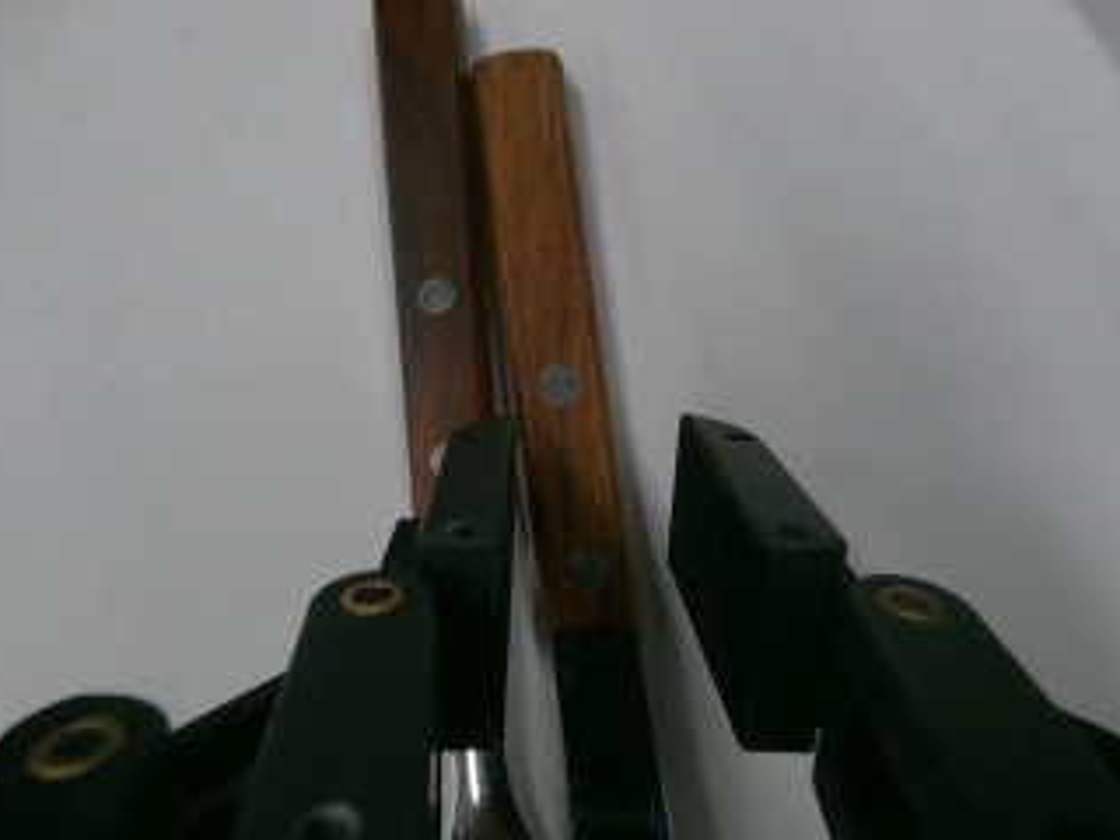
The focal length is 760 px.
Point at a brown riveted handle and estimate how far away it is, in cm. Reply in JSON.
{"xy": [544, 288], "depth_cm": 10.1}
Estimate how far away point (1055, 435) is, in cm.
11.4
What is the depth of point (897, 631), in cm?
6.1
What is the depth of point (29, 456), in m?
0.13
